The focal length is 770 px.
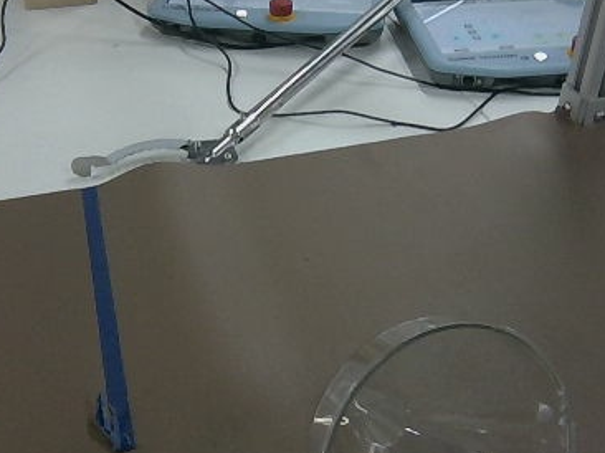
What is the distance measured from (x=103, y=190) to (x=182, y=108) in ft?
1.026

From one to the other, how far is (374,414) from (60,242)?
0.227 m

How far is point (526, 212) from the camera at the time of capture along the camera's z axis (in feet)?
1.645

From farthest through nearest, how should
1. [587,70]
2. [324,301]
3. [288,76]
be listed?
[288,76] → [587,70] → [324,301]

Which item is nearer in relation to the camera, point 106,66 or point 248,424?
point 248,424

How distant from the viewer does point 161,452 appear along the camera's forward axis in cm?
35.9

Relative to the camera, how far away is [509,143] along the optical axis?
568 mm

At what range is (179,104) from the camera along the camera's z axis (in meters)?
0.823

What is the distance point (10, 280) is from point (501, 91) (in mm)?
576

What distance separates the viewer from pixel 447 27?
907mm

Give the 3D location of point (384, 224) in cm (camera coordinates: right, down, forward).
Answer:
(5.3, -0.2, 49.3)

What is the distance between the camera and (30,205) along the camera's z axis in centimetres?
50.8

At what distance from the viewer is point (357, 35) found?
2.807 ft

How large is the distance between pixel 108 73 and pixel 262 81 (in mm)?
177

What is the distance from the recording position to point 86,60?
2.971 feet

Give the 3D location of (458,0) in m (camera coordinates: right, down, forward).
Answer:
(0.199, -0.287, 0.969)

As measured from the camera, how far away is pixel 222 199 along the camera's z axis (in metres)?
0.513

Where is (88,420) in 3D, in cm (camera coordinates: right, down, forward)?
(-10.3, 9.3, 37.3)

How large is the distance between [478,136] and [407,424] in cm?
27.5

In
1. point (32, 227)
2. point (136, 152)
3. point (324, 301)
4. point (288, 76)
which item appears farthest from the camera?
point (288, 76)

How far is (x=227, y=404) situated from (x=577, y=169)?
1.015ft

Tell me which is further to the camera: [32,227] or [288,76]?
[288,76]

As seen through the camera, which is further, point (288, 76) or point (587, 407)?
point (288, 76)
